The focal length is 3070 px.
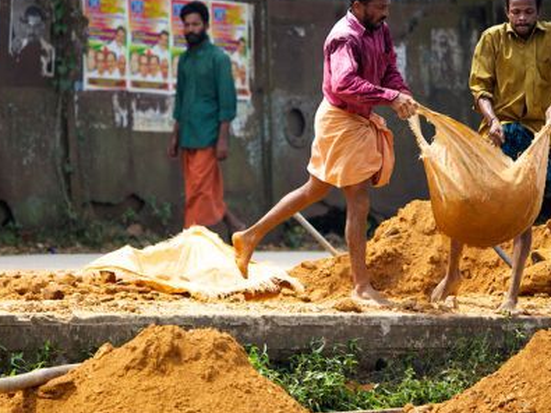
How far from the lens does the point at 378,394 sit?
15130 millimetres

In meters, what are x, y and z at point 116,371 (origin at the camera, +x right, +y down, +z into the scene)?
(-0.64, 0.67, 12.40)

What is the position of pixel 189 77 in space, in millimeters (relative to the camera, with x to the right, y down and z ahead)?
(-679, -1014, 24124)

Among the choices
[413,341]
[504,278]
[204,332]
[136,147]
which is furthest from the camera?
[136,147]

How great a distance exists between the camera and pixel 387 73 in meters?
17.5

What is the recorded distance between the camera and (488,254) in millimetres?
19477

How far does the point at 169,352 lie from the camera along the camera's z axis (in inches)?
493

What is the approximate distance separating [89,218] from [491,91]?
34.0 feet

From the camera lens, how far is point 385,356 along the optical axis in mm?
15769

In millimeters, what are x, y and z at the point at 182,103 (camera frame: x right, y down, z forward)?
(-734, -805, 24110)

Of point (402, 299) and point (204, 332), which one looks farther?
point (402, 299)

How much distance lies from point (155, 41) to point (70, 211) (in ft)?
6.44

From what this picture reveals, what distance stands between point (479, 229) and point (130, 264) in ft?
10.5

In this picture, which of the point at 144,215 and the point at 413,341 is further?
the point at 144,215

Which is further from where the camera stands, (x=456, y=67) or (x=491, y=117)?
(x=456, y=67)

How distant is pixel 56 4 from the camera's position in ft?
90.4

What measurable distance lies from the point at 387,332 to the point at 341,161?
155cm

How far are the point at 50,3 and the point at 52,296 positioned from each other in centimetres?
1142

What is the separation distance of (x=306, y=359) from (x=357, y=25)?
254 cm

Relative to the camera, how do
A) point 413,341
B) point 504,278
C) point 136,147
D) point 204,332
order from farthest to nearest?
point 136,147 > point 504,278 > point 413,341 > point 204,332

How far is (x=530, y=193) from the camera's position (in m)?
16.0

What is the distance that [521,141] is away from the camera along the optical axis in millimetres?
17627

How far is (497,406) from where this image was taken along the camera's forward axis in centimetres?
1345
